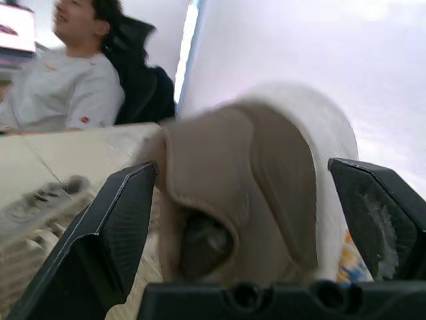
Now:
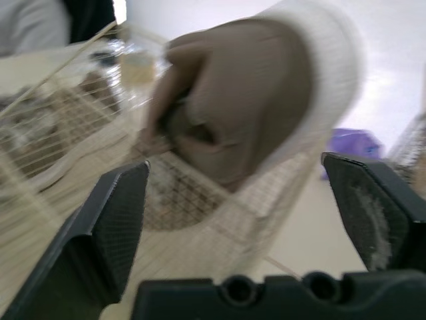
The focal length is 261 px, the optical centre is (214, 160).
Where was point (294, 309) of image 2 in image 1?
on the gripper
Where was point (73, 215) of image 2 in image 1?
on the gripper
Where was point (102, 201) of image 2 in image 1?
on the gripper
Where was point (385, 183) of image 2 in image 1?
on the gripper
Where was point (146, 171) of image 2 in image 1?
on the gripper
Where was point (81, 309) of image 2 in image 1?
on the gripper
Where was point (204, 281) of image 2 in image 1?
on the gripper
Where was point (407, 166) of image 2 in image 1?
out of view
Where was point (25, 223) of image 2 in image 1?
out of view
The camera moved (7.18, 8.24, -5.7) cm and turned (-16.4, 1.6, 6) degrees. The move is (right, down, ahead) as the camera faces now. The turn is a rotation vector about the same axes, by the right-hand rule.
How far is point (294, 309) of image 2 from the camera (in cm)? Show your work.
Same point in image 1: it moves with the camera, so can't triangulate
Estimated depth ≈ 4.8 cm
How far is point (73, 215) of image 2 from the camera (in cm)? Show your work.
Same point in image 1: it moves with the camera, so can't triangulate
Estimated depth ≈ 6.5 cm
